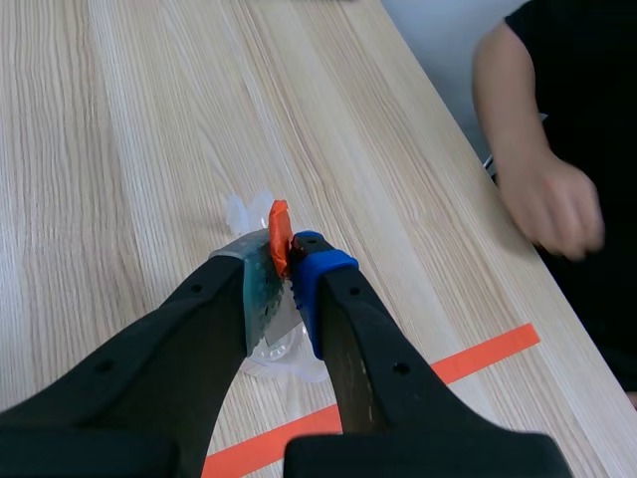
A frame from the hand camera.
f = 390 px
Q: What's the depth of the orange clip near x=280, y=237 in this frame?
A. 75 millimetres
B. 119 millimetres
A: B
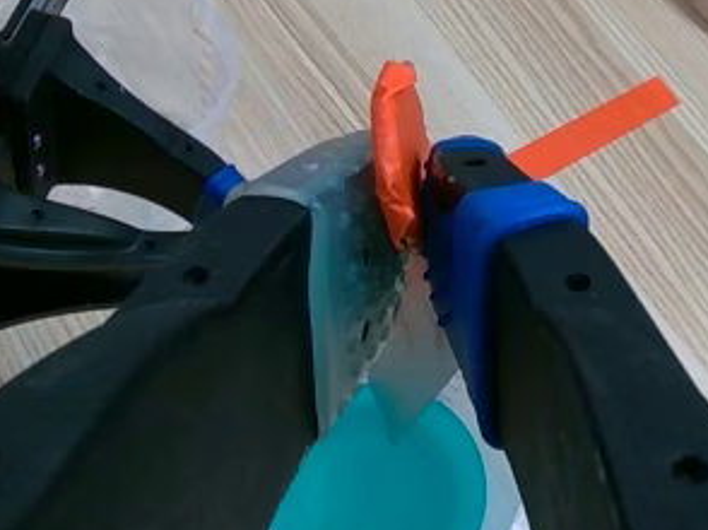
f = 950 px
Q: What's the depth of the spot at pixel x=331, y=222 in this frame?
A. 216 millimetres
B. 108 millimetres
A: B
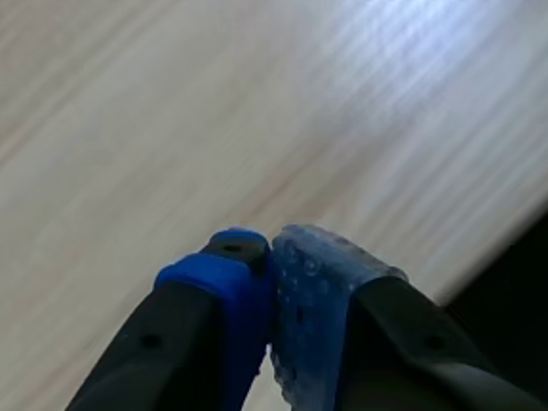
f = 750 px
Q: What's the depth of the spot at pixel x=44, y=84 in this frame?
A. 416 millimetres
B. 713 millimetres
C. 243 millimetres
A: C
